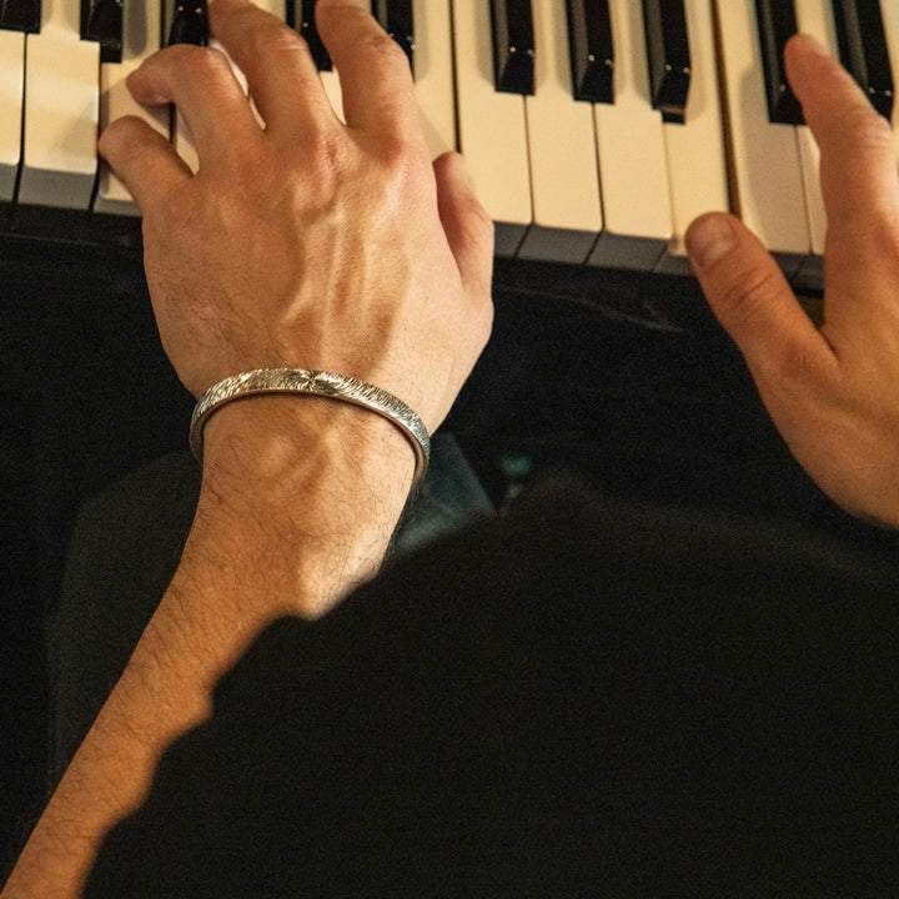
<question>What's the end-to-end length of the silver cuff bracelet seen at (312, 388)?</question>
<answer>6.3 cm.</answer>
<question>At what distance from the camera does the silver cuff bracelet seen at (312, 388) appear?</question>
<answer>51.6 cm.</answer>
